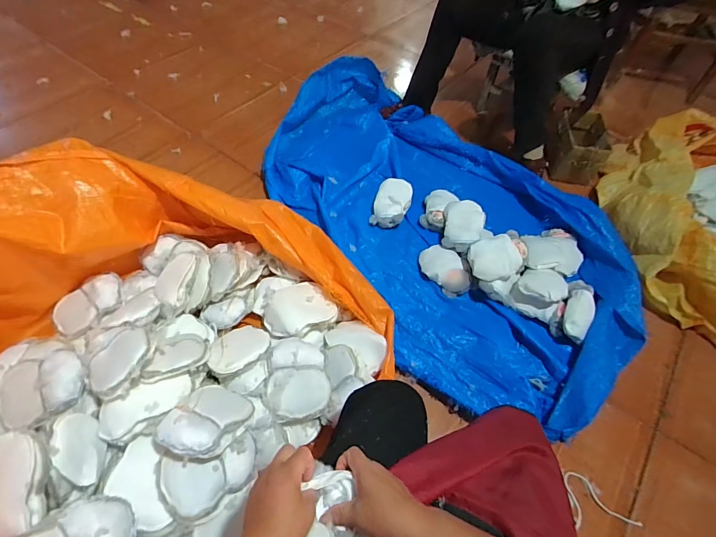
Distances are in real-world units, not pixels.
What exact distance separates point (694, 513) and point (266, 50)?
2220 mm

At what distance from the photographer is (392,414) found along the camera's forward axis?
0.624 metres

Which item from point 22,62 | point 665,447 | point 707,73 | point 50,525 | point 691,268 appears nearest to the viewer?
point 50,525

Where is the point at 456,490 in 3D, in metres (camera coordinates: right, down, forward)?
(0.140, 0.318, 0.525)

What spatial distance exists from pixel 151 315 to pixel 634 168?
4.580ft

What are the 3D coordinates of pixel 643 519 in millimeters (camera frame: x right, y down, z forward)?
(624, 550, 803)

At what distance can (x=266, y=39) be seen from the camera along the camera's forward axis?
6.027ft

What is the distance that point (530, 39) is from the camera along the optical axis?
113.7 cm

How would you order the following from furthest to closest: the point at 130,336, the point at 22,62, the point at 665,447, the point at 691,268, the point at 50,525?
1. the point at 22,62
2. the point at 691,268
3. the point at 665,447
4. the point at 130,336
5. the point at 50,525

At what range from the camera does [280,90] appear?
1592 mm

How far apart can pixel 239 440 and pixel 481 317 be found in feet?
2.287

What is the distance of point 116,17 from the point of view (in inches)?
74.41

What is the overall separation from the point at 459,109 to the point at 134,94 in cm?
137.5

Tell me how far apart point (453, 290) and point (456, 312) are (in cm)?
6.7

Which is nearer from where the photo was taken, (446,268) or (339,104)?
(446,268)

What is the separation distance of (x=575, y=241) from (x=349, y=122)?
90.5cm

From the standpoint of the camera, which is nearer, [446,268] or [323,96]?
[446,268]

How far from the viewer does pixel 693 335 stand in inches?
47.31

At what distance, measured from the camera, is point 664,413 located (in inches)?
38.77

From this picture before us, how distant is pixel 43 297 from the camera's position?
2.988ft

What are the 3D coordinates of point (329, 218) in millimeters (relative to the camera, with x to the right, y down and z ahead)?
(-93, -163, 1201)

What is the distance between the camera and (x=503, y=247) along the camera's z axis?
3.367 feet

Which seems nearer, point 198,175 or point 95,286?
point 95,286
